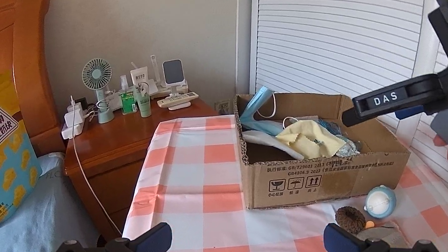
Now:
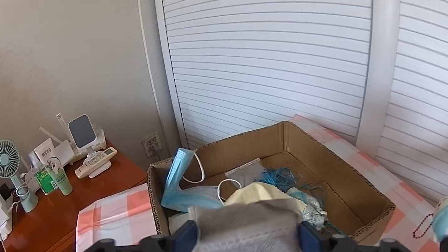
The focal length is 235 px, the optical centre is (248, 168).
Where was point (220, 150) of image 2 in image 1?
[290, 100]
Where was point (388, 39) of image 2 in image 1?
[430, 50]
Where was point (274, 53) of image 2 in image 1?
[344, 49]
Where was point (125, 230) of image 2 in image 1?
[200, 138]
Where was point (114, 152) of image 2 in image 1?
[195, 95]
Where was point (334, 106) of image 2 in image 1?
hidden
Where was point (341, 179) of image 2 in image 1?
[375, 137]
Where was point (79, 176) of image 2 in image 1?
[160, 105]
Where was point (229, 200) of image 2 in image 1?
[291, 125]
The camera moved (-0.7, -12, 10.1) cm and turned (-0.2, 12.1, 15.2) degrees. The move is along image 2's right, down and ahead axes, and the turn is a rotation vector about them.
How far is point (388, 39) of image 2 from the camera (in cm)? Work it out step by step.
Same point in image 1: (430, 50)
Lens distortion: too large to triangulate
Depth by eye ≈ 30.4 cm
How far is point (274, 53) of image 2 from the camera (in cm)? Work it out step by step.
Same point in image 1: (344, 49)
Lens distortion: too large to triangulate
Depth by eye ≈ 51.6 cm
